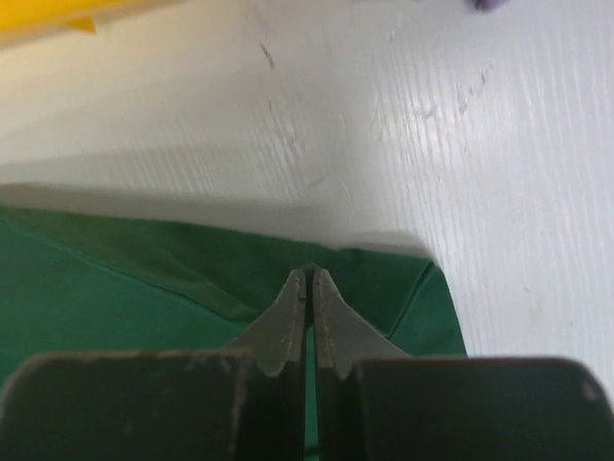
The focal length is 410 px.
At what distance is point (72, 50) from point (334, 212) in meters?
0.161

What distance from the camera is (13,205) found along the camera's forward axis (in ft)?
0.801

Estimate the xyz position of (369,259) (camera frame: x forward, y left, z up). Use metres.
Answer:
(0.227, -0.035, -0.016)

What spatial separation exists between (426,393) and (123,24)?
0.230 m

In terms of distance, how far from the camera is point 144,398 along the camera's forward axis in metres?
0.032

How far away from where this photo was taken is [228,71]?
0.204 m

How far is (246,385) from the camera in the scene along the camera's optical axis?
3.6cm

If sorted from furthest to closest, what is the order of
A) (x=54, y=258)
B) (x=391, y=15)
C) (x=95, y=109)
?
(x=54, y=258)
(x=95, y=109)
(x=391, y=15)

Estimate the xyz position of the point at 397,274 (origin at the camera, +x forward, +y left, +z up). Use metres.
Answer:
(0.227, -0.051, -0.025)

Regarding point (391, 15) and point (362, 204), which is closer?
point (391, 15)

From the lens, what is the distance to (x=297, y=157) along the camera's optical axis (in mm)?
214

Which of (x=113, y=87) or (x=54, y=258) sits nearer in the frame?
(x=113, y=87)

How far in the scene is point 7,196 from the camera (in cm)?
24.1

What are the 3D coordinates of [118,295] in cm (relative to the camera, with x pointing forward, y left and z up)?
(25.9, 12.0, -4.2)

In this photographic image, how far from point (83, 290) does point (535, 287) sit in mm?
277

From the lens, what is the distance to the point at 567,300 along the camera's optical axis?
0.732 feet

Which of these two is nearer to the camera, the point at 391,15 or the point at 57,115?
the point at 391,15

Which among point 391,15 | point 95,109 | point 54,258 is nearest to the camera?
point 391,15

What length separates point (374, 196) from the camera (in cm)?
21.6

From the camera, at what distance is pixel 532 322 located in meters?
0.229

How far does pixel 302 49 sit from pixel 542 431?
19.8 centimetres

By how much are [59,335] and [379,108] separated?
10.08 inches

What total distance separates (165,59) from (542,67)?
0.606ft
